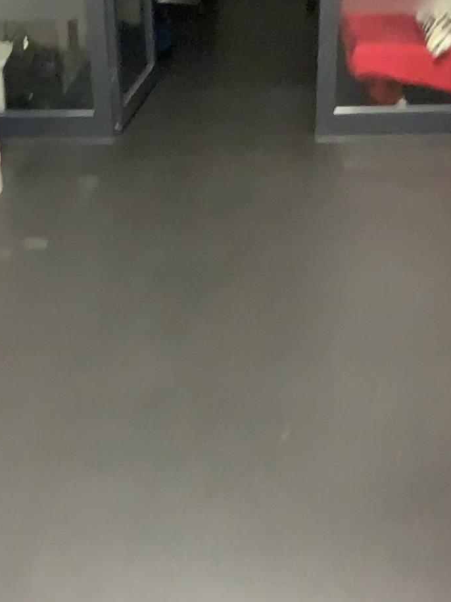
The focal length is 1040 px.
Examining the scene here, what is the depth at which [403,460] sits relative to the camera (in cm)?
247

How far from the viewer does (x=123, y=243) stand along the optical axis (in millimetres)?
3689

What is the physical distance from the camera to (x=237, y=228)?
3800 millimetres

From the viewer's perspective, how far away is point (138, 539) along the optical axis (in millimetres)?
2212

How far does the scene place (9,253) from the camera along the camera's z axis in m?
3.61

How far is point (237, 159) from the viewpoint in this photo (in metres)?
4.54

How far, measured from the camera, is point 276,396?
108 inches

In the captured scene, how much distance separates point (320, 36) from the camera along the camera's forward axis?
15.1 ft

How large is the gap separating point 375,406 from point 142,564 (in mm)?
831

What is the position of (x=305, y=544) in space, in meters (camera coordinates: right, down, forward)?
(0.17, 0.52, 2.19)

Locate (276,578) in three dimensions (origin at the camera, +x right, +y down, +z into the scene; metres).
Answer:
(0.10, 0.56, 2.09)

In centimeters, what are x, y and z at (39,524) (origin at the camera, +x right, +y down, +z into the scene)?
(-41, 49, 226)

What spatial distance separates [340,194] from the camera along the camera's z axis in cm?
412
